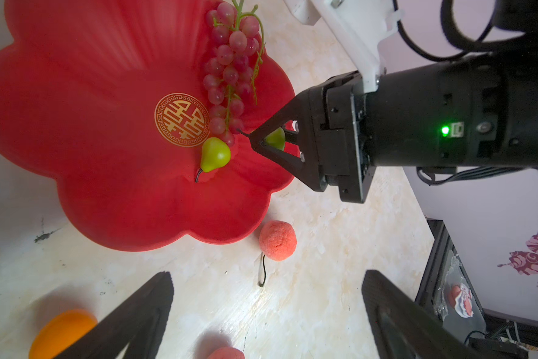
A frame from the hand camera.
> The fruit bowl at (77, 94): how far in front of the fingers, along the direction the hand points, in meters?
Approx. 0.114 m
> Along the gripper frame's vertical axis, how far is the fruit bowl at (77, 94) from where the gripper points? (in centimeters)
6.3 cm up
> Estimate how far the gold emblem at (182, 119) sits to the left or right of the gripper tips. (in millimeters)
89 mm left
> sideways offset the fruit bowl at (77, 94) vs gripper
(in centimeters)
15.2 cm left
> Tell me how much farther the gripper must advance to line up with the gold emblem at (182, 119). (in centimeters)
Approx. 16.4 cm
